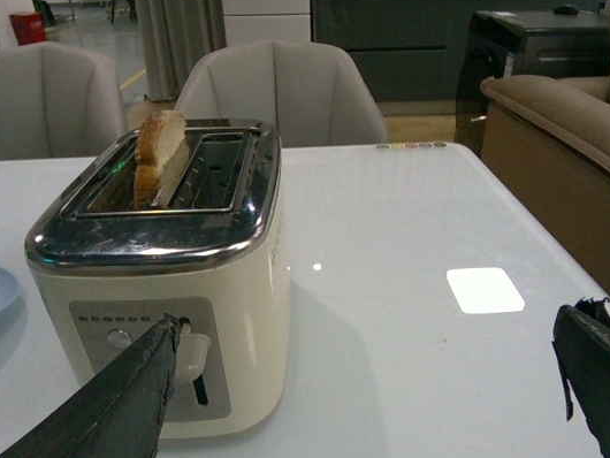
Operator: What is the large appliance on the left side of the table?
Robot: A toaster
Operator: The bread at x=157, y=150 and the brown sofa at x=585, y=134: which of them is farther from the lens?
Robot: brown sofa
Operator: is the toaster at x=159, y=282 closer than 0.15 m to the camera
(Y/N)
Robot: N
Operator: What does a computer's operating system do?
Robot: It manages the computer's hardware and lets other programs run on it.
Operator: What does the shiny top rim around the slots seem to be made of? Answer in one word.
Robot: Metal
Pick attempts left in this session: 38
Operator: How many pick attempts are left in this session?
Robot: 38 pick attempts
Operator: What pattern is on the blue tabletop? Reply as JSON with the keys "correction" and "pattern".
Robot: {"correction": "The tabletop is white, not blue.", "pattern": "plain"}
